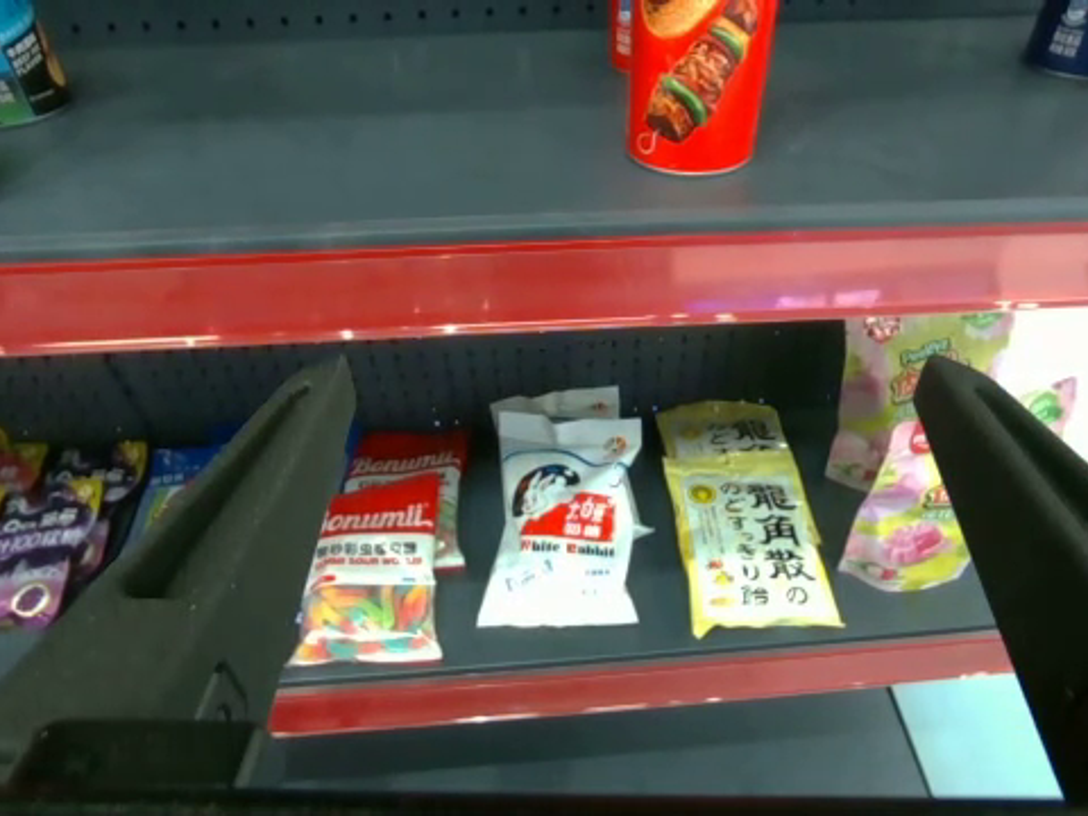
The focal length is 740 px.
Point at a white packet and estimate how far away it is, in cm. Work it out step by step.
Position in the image: (563, 558)
Endpoints: (557, 624), (562, 422)
Span in pixels = sqrt((562 - 557)**2 + (624 - 422)**2) = 202 px
Real span ~ 20.5 cm
Depth = focal length * real span / span in pixels = 740 * 20.5 / 202 = 75.1 cm
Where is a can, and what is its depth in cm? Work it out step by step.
Position in the image: (699, 37)
Endpoints: (632, 82), (763, 89)
Span in pixels = sqrt((763 - 632)**2 + (89 - 82)**2) = 131 px
Real span ~ 6.2 cm
Depth = focal length * real span / span in pixels = 740 * 6.2 / 131 = 35.0 cm
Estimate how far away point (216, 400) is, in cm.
80.0
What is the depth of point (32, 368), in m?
0.754
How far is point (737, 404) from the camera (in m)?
0.858
